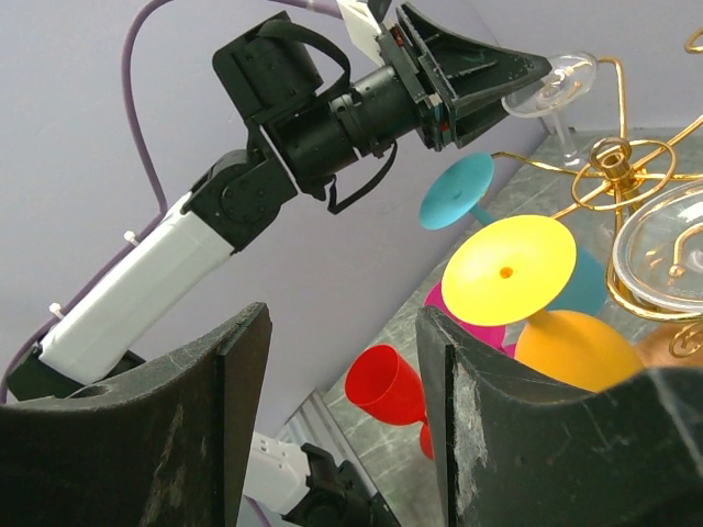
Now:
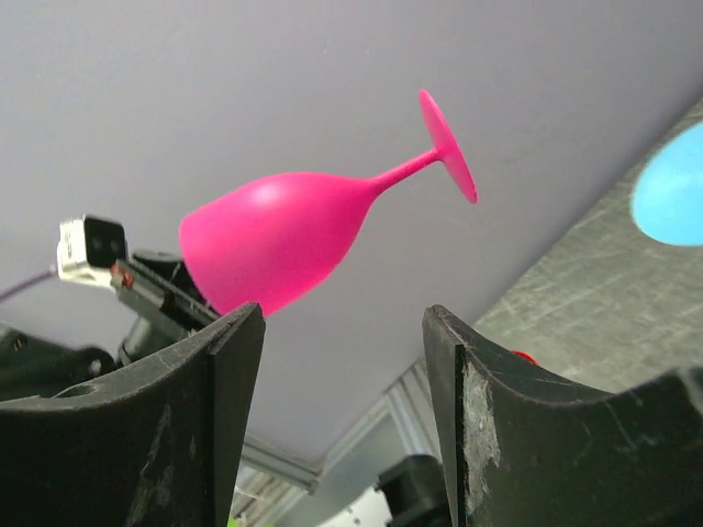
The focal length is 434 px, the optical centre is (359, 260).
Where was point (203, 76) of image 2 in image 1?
[125, 134]
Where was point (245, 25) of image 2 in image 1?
[163, 98]
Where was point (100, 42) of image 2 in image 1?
[31, 101]
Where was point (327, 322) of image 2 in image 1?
hidden
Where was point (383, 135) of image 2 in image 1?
hidden
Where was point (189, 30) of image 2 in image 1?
[114, 97]
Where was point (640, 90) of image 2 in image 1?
hidden
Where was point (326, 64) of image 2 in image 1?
[231, 131]
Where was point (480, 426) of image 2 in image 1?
on the gripper
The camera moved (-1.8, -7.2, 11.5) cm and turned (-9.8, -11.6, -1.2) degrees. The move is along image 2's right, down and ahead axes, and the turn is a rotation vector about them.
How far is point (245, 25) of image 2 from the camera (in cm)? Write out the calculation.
Same point in image 1: (163, 98)
Lens distortion: small
Corrected for the turn = (163, 98) rotated by (9.8, 11.6, 1.2) degrees = (254, 18)
Disparity in x = 254 − 245 = 9 px, too small to triangulate
Depth by eye ≈ 50.3 cm
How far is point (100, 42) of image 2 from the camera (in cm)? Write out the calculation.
Same point in image 1: (31, 101)
Lens distortion: small
Corrected for the turn = (31, 101) rotated by (9.8, 11.6, 1.2) degrees = (137, 30)
Disparity in x = 137 − 100 = 37 px
Pixels from centre = 137 − 359 = -222 px
Depth = (focal length × move right − pixels from centre × move ahead) ÷ disparity = (434 × (-1.8) − (-222) × 11.5) ÷ 37 = (-781.2 − (-2553)) ÷ 37 = 1771.8 ÷ 37 = 47.9 cm
